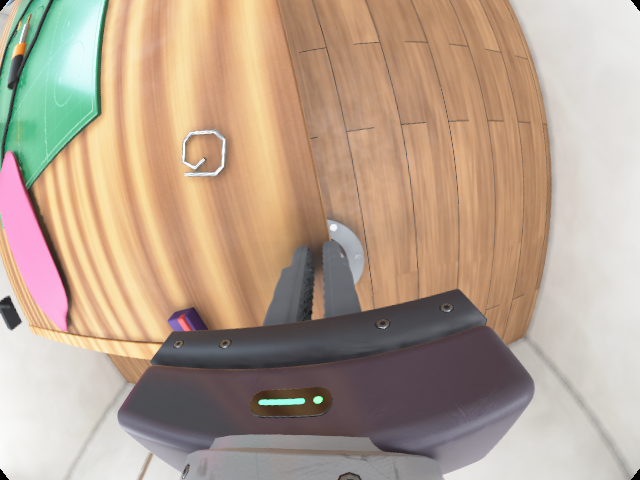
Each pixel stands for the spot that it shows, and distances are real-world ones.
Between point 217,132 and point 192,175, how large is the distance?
3.9 centimetres

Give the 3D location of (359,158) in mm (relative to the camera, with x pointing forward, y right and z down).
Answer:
(856, 150, -310)

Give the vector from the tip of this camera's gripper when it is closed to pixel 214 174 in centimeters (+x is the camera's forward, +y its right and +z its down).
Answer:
(-2.4, -7.8, -6.3)

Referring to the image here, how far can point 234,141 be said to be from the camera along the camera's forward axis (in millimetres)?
157

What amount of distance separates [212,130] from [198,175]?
36 millimetres

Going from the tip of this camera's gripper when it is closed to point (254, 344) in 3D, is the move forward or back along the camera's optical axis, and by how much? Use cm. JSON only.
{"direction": "back", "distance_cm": 11.9}

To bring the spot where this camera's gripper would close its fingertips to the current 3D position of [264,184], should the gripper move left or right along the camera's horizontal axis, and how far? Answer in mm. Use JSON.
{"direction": "left", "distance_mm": 40}

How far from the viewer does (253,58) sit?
0.137m

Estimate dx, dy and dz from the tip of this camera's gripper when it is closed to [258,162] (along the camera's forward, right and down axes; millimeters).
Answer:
(-23, -44, -70)

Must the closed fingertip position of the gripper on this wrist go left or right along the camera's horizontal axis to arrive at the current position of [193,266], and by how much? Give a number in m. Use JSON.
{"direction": "left", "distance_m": 0.112}

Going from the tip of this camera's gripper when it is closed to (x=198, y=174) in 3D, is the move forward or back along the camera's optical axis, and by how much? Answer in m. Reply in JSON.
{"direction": "back", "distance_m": 0.024}

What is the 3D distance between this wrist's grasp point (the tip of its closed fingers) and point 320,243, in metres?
0.012

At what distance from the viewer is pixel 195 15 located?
0.387 feet

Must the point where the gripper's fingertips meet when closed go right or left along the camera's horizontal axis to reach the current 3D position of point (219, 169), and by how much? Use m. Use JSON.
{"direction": "left", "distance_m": 0.074}

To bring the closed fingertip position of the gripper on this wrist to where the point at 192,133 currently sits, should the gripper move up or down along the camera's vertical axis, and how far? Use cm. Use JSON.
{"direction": "up", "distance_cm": 9.6}

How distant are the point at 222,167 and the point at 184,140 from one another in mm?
42

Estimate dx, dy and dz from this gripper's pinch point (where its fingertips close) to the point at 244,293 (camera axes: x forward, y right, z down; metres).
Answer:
(0.012, -0.065, 0.033)

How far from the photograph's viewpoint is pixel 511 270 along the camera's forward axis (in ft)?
3.294

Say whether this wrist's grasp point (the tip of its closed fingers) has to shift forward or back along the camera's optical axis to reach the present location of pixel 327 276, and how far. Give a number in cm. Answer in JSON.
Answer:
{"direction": "back", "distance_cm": 5.9}

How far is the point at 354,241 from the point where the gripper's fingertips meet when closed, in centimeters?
73.9
